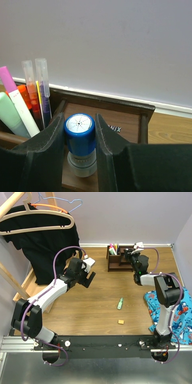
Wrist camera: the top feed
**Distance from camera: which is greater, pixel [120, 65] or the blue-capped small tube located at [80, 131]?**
Pixel [120, 65].

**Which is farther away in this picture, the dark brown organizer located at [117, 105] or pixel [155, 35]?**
Pixel [155, 35].

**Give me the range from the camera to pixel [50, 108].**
19.7 cm.

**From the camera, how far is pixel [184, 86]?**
35.8 cm.

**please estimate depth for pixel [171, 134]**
33.0 cm.

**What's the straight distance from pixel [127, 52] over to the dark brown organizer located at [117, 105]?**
18.0 cm.

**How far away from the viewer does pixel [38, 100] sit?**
20.0 cm.

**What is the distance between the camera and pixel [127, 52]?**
33.6 cm.

